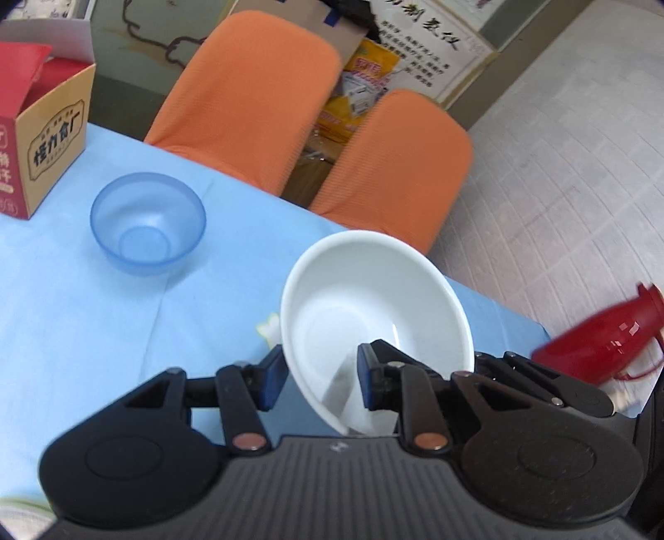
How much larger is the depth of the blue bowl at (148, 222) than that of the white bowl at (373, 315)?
Something like 5.7 cm.
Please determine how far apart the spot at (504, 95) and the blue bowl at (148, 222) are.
I get 131.9 cm.
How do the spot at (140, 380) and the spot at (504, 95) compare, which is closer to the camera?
The closer one is the spot at (140, 380).
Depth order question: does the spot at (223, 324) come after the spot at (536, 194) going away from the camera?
no
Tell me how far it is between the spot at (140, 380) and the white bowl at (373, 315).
Roughly 17.1 cm.
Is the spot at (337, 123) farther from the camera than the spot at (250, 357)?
yes
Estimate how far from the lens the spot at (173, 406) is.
7.0 cm from the camera.
